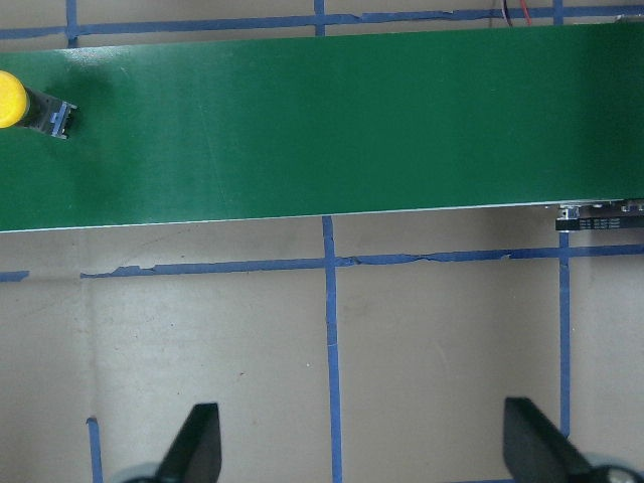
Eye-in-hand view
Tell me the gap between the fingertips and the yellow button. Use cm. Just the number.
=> 33.0
